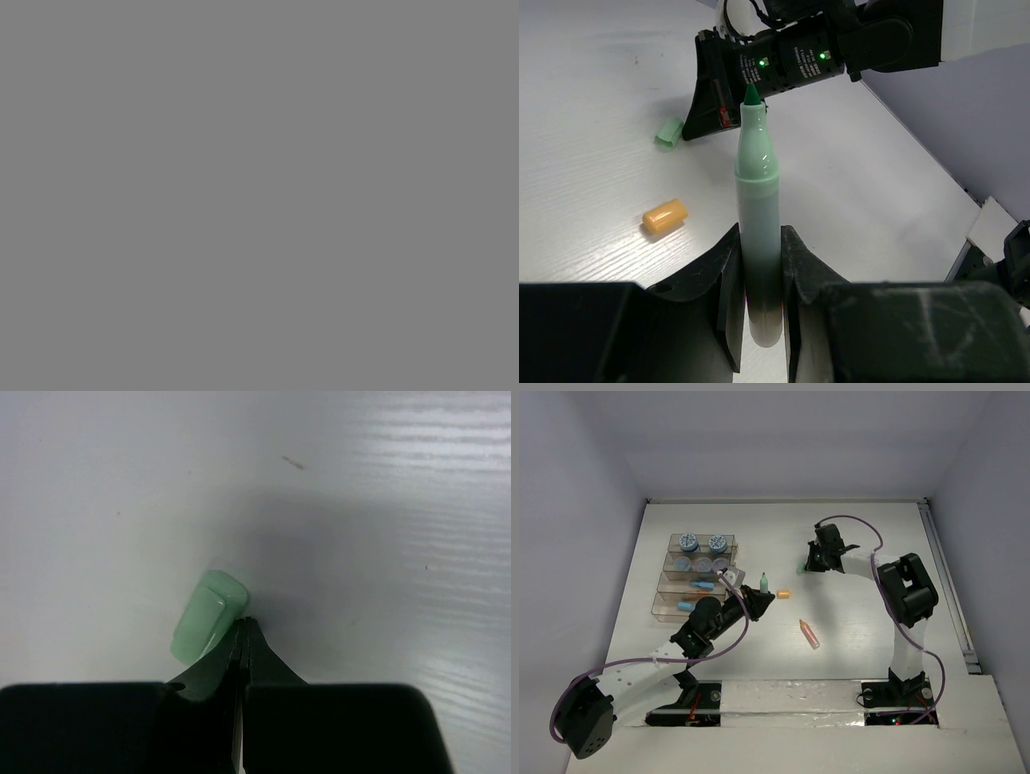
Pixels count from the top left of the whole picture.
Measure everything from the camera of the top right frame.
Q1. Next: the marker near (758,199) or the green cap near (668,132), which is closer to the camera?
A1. the marker

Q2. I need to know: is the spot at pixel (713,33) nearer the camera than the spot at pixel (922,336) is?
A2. no

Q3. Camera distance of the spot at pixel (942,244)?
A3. about 0.511 meters

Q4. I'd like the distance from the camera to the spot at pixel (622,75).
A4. about 0.402 meters

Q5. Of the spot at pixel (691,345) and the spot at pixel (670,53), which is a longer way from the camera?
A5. the spot at pixel (670,53)

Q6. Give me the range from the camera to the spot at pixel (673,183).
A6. about 0.348 meters

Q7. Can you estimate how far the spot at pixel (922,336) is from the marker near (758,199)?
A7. about 0.072 meters

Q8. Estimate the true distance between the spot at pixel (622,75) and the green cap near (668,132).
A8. about 0.108 meters

